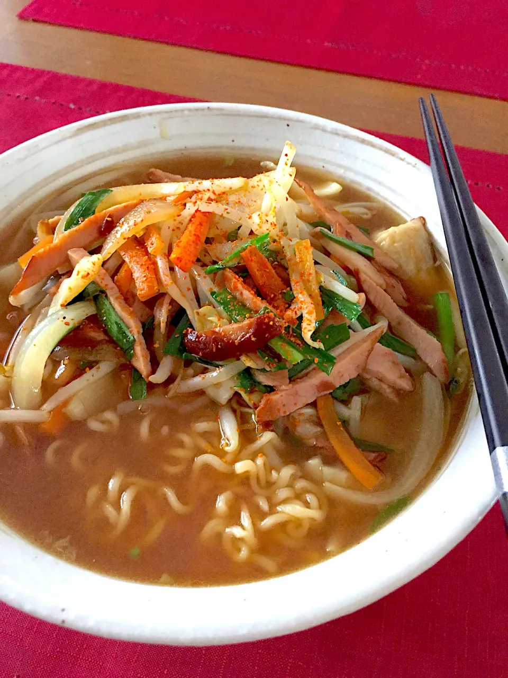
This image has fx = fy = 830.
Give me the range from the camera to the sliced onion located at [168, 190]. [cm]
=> 32.8 cm
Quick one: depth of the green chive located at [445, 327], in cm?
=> 32.7 cm
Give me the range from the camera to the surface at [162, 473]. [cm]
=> 29.6 cm
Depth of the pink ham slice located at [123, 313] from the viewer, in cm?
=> 30.2 cm
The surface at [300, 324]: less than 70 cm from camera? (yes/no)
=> yes
